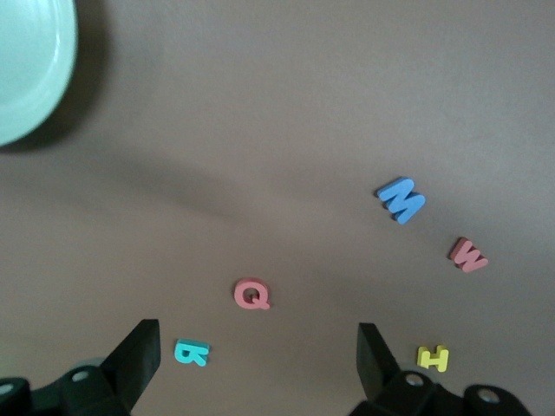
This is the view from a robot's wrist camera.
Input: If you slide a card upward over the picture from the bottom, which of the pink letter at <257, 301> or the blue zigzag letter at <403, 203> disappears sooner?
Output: the pink letter
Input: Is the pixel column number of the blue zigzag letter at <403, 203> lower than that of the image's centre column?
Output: no
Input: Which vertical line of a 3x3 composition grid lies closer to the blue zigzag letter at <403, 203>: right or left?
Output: right
